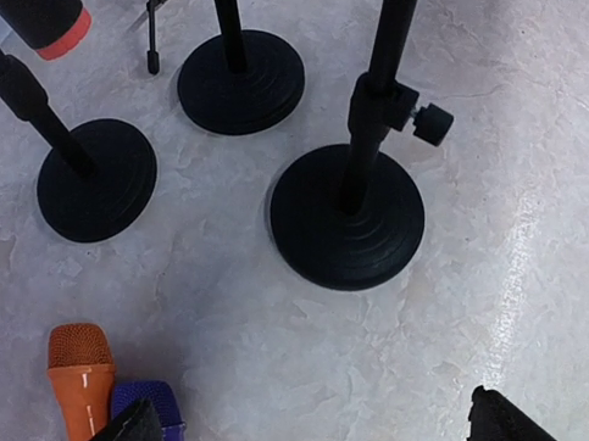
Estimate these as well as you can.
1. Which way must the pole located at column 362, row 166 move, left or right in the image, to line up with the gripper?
left
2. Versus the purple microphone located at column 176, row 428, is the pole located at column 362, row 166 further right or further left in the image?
right
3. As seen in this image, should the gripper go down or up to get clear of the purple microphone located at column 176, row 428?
up
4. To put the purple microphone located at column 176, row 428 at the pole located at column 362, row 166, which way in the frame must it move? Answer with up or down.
up
